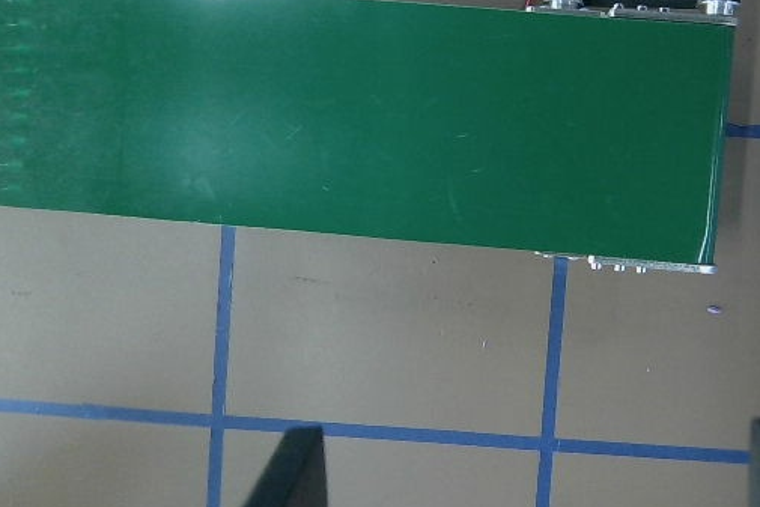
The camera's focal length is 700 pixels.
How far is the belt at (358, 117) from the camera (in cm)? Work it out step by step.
Real size ≈ 14.5 cm
Edges: (353, 233), (365, 0)
Size in pixels = √((365 - 353)² + (233 - 0)²) = 233 px
Depth = focal length · real size / size in pixels = 700 · 14.5 / 233 = 43.6 cm
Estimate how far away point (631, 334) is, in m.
0.513
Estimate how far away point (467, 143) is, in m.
0.433
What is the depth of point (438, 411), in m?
0.518
